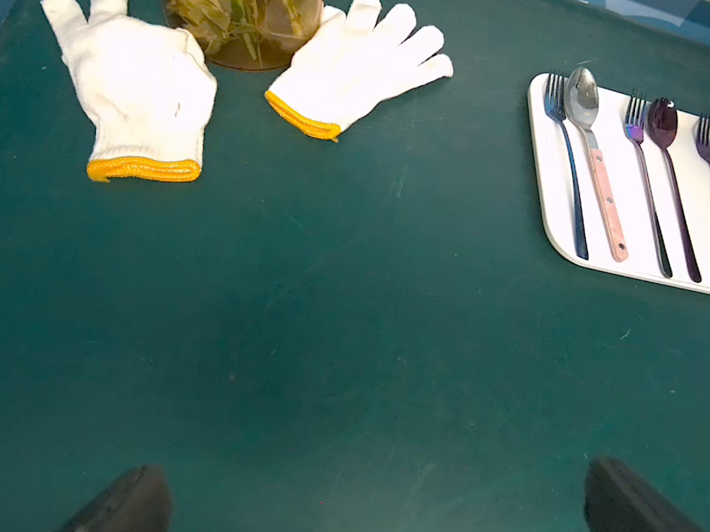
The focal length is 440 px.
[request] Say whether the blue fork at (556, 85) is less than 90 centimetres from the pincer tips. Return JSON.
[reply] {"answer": true}
